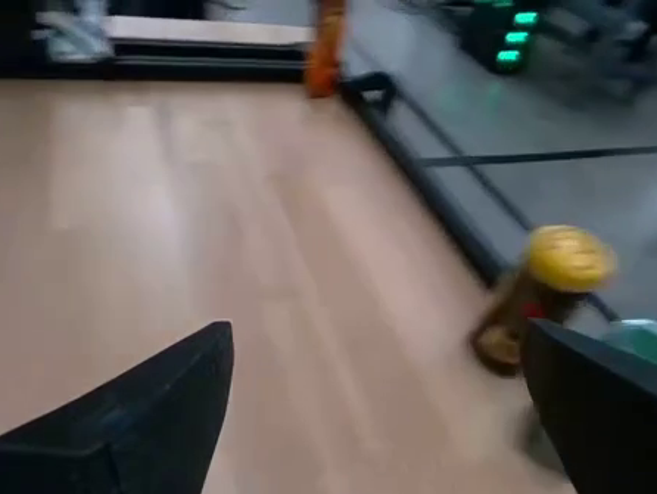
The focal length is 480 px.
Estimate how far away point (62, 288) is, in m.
0.333
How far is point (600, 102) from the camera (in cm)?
312.1
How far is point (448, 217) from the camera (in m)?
0.458
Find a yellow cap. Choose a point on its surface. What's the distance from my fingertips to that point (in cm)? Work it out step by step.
Where the fingertips would meet: at (370, 345), depth ≈ 10.9 cm
Yellow cap: at (570, 260), depth ≈ 28.6 cm
Forward = object depth - fingertip depth = 28.6 - 10.9 = 17.7 cm
Right of the fingertips ≈ 13.7 cm
Down from the fingertips ≈ -2.1 cm
Distance = √(forward² + right² + down²) = √(17.7² + 13.7² + (-2.1)²) = 22.5 cm
